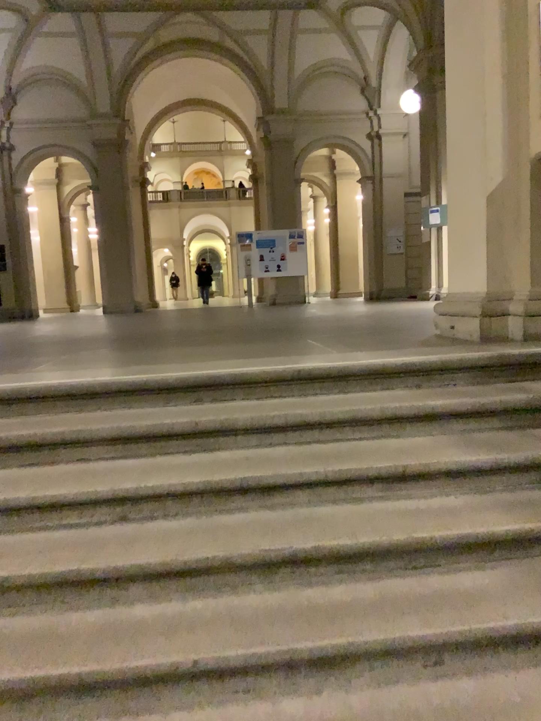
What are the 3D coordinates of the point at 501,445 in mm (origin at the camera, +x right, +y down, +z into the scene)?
(914, 364, 2354)

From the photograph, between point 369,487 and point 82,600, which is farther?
point 369,487

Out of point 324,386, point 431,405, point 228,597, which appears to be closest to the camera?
point 228,597

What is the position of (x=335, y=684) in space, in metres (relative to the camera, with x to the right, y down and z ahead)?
(0.18, 0.92, 1.65)

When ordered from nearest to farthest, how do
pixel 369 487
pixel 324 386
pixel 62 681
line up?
1. pixel 62 681
2. pixel 369 487
3. pixel 324 386

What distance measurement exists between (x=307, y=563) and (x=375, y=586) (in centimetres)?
24

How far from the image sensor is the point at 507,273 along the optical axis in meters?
3.47

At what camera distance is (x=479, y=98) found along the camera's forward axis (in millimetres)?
3549

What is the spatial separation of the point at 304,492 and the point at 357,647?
0.65 m

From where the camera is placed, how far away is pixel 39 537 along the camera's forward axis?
6.45 feet

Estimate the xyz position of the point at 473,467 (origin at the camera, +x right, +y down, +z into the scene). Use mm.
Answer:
(794, 448, 2328)

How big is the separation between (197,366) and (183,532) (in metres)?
1.10

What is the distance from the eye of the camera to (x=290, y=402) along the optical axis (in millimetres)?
2674

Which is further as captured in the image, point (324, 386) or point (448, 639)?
point (324, 386)

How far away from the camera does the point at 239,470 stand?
2.27 m

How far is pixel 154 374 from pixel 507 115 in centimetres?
247

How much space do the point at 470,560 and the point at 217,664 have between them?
90cm

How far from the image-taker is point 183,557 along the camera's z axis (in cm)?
193

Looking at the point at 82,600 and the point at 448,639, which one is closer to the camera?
the point at 448,639

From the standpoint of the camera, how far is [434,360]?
9.41 ft

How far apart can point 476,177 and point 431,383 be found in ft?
5.14

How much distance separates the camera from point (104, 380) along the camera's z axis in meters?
2.80

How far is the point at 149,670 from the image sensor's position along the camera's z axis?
1.60 m
